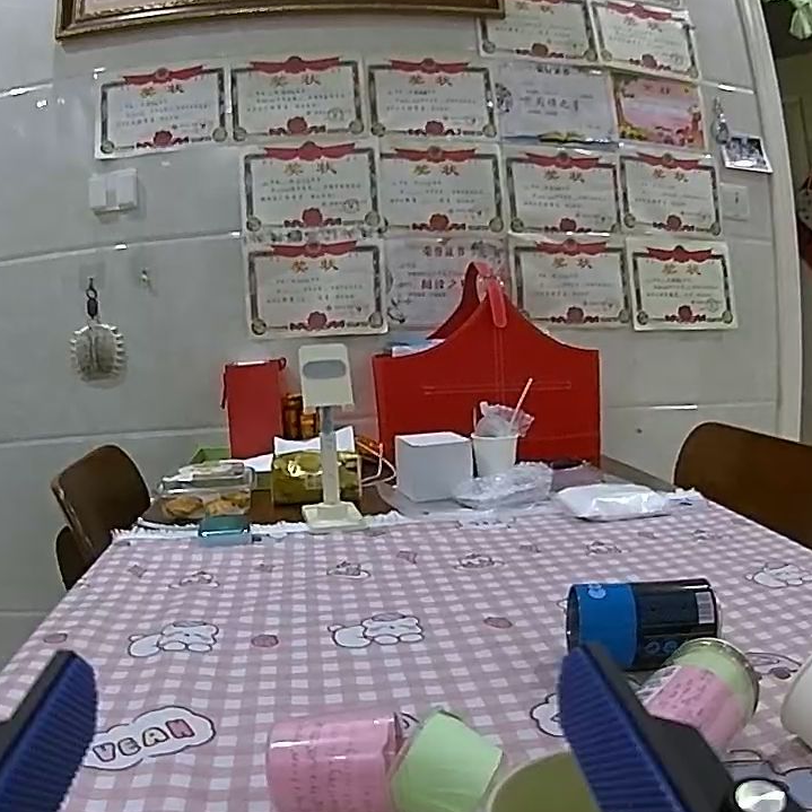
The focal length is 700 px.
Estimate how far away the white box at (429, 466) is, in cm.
105.9
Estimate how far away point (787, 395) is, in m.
1.457
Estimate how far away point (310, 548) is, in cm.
83.3
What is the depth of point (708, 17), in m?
1.265
